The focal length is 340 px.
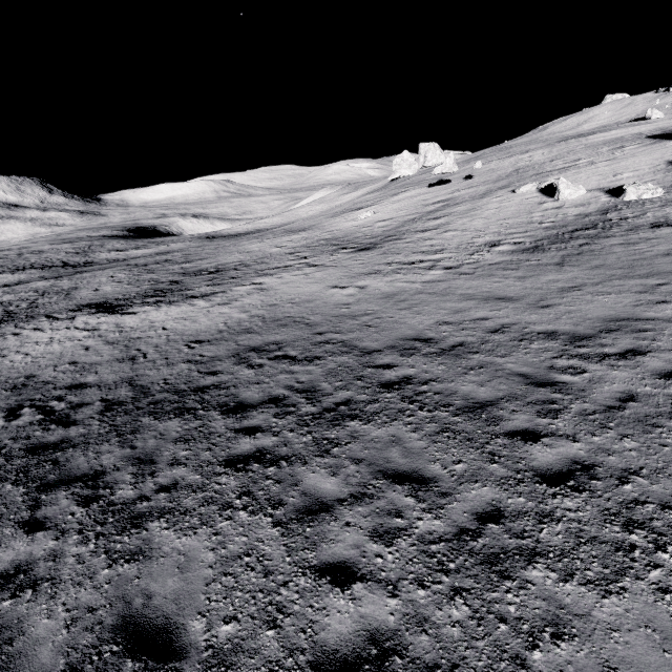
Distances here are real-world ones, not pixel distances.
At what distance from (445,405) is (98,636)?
6.75m

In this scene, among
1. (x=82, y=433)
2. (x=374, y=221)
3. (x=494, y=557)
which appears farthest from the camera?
(x=374, y=221)

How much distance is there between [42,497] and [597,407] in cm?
1130

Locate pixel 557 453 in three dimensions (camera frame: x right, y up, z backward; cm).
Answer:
(377, -200, -573)

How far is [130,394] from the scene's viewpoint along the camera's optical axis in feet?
35.6

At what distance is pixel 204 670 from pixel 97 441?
6727 mm

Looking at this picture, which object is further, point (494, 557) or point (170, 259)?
point (170, 259)

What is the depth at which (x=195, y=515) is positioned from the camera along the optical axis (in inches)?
231

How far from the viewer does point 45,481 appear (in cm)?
737

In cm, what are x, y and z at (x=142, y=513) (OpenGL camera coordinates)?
(-351, -322, -608)

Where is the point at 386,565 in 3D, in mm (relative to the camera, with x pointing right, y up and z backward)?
(687, -3094, -4531)

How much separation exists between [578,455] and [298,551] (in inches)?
188

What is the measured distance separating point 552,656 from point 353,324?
419 inches

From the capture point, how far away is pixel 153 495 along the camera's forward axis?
6.48 metres

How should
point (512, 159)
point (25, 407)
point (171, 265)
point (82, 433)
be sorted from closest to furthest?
point (82, 433), point (25, 407), point (171, 265), point (512, 159)

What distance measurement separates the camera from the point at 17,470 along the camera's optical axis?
7879 millimetres

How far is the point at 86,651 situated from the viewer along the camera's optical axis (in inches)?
163

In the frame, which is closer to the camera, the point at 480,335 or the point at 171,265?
the point at 480,335

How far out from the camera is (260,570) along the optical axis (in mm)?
4746

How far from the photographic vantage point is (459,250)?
2053cm

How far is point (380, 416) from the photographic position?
7.60m

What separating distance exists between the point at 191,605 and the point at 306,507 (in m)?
1.97

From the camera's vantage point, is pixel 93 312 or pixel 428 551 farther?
pixel 93 312
